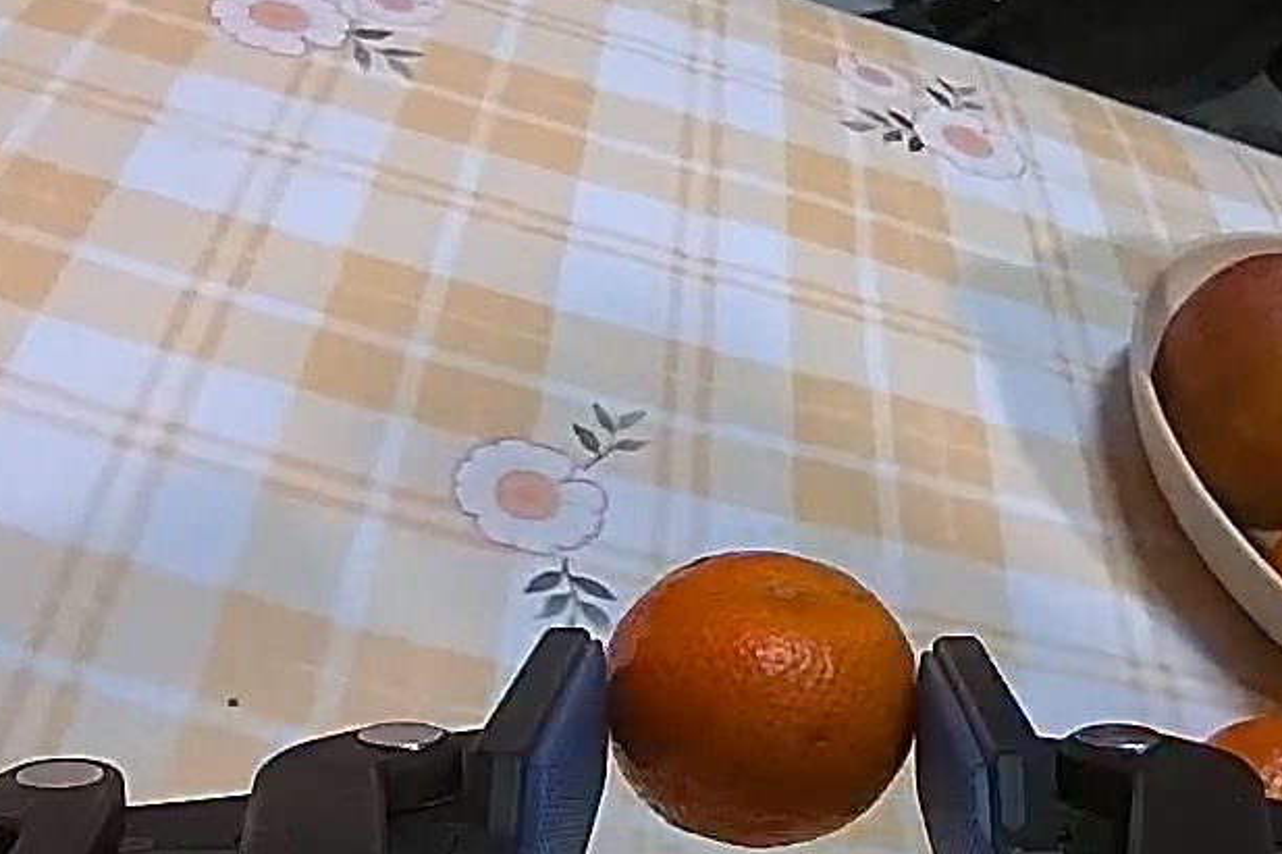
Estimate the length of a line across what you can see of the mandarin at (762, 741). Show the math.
Physical size ≈ 3.0 cm
Opposite edges: (762, 553), (762, 848)
Size in pixels = 848 − 553 = 295 px
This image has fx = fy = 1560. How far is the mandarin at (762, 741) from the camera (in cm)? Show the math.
Depth = focal length × physical size / size in pixels = 1560 × 3.0 / 295 = 15.9 cm
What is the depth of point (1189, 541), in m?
0.36
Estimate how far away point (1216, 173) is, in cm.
53.9
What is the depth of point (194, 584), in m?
0.26
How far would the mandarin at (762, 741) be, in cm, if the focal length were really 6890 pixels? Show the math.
Depth = focal length × physical size / size in pixels = 6890 × 3.0 / 295 = 70.1 cm
